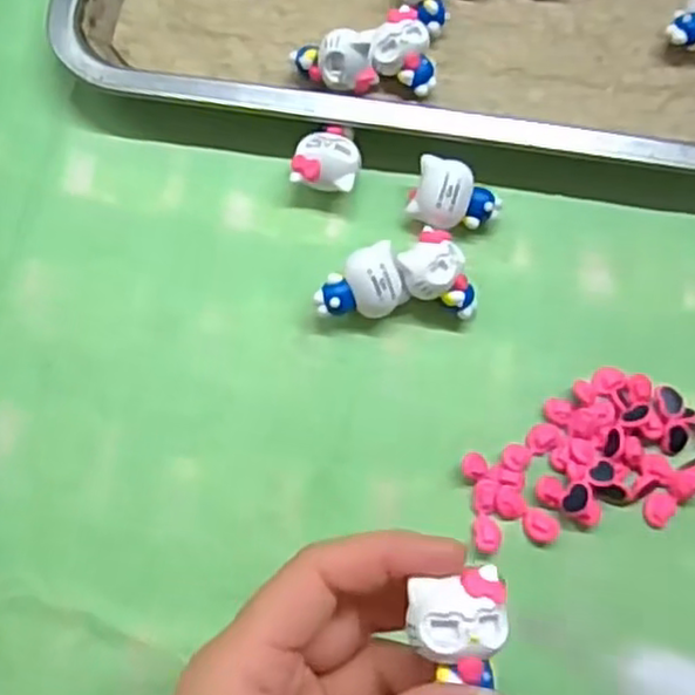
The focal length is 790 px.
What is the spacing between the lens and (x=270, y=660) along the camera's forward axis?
197 millimetres

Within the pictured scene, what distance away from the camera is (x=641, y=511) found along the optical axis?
11.40 inches

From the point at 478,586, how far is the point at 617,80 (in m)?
0.23

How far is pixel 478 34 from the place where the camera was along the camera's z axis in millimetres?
332

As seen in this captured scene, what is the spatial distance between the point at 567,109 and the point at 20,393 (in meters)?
0.25

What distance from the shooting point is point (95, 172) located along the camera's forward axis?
31.1 centimetres

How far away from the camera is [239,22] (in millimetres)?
328

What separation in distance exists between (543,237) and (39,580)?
0.22 metres

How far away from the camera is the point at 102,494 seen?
0.922ft

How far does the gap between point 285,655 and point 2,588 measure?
4.92 inches

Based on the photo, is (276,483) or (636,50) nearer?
(276,483)

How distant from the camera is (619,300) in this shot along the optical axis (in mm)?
310

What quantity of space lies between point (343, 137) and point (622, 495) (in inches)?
6.48

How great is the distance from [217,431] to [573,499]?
0.416ft

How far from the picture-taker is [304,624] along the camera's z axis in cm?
20.2

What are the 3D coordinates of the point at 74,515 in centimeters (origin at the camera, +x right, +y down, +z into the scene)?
(-9.6, 5.8, 27.9)

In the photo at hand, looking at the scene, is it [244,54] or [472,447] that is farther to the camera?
[244,54]

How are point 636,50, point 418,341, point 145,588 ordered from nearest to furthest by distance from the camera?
1. point 145,588
2. point 418,341
3. point 636,50

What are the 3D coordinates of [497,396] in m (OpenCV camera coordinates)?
(0.055, 0.018, 0.296)

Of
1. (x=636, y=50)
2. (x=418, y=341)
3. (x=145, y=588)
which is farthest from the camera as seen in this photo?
(x=636, y=50)

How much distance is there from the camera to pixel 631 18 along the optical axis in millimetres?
338

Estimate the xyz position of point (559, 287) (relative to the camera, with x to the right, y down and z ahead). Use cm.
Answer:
(8.2, -2.4, 30.9)
